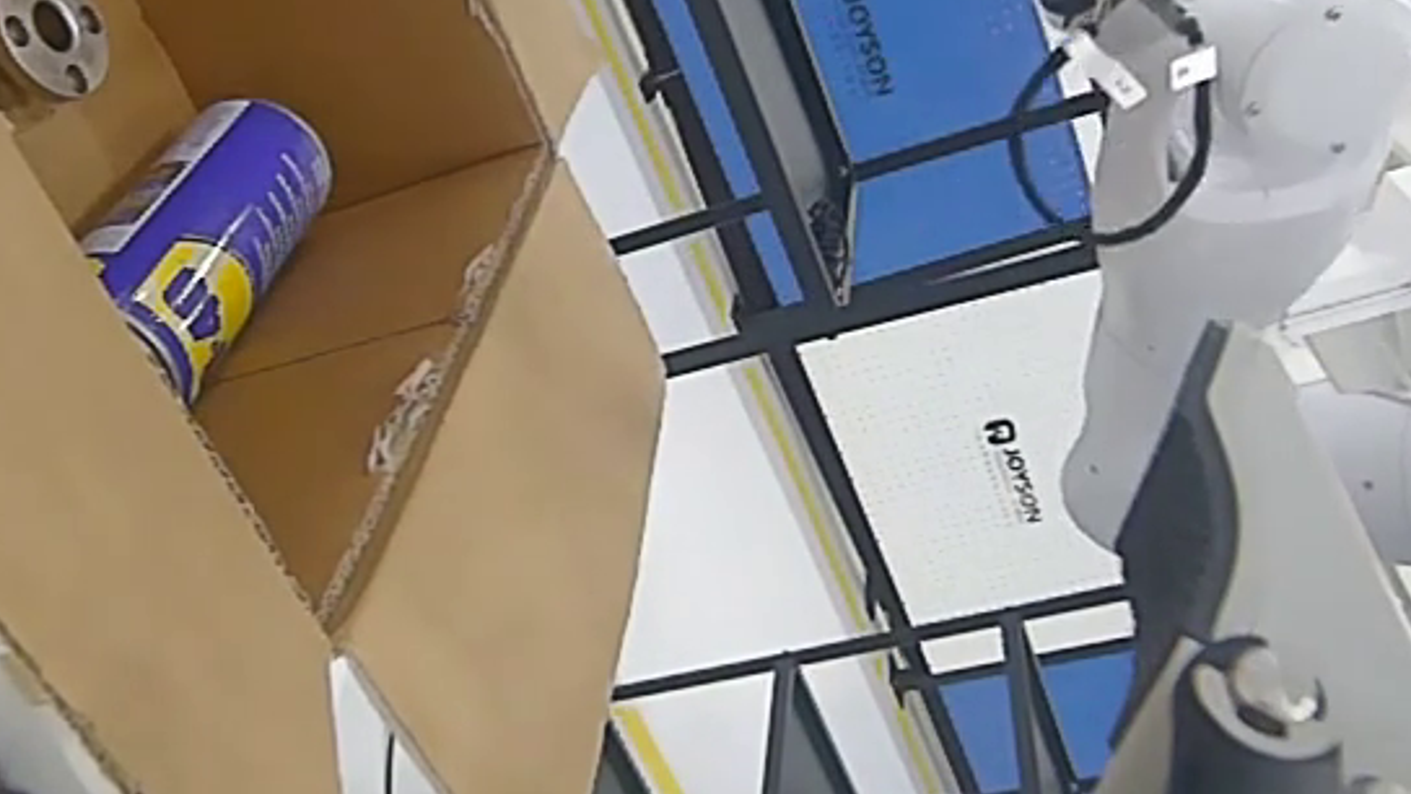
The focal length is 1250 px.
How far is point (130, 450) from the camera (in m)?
0.227
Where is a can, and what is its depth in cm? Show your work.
Position in the image: (190, 250)
Opposite edges: (133, 186), (272, 280)
Span in pixels = √((272 - 133)² + (280 - 186)²) = 168 px
Real span ≈ 6.0 cm
Distance from the camera = focal length · real span / span in pixels = 1250 · 6.0 / 168 = 44.6 cm
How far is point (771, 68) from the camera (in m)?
1.194
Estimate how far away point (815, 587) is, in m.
3.640
